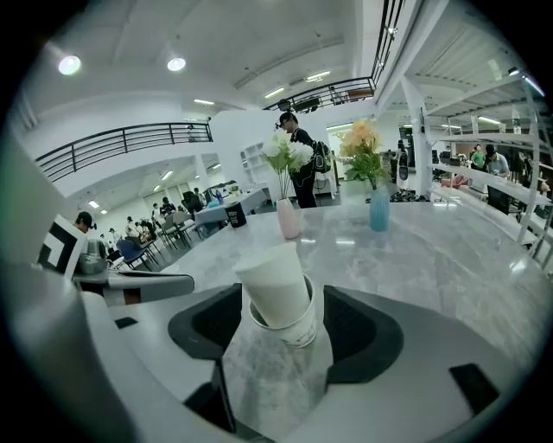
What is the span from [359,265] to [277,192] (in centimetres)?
385.2

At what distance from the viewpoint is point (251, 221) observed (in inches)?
27.07

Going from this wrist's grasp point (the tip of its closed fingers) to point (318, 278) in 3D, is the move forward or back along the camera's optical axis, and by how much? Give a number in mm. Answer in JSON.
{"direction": "forward", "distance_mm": 138}

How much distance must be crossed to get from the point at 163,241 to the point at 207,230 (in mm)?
2858

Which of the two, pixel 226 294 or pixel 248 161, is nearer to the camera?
pixel 226 294

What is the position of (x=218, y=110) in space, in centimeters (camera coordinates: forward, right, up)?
(421.9, -257.9, 481.1)

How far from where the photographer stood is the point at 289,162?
0.328 metres

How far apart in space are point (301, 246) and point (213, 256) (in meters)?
0.309

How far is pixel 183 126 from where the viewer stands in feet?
10.729

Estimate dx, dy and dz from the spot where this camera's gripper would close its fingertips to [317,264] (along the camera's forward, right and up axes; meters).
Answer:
(0.174, 0.094, -0.039)

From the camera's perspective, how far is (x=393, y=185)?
3.090m

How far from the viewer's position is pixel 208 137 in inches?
159.52

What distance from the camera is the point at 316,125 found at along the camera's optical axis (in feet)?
9.464

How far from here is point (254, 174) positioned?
3947 mm

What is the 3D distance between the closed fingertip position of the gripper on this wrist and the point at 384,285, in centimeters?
21.4

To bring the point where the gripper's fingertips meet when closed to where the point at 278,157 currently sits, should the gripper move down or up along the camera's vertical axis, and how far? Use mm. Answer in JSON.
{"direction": "up", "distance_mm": 229}

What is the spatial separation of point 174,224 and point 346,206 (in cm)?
313.1

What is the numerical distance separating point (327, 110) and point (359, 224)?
524.4 cm

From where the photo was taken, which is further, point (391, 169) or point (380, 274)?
point (391, 169)

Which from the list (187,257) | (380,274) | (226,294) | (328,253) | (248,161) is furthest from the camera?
(248,161)

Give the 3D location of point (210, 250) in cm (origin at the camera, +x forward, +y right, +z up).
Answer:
(47.7, -27.1, -10.8)

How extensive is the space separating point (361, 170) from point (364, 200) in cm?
283.6

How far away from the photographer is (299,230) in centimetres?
41.4

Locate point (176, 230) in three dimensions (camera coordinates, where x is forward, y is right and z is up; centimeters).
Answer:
(246.2, -226.7, -16.1)

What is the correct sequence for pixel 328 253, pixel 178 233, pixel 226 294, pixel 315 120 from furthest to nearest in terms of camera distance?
pixel 315 120, pixel 178 233, pixel 328 253, pixel 226 294

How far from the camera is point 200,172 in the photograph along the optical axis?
3870mm

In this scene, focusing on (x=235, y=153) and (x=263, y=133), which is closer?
(x=263, y=133)
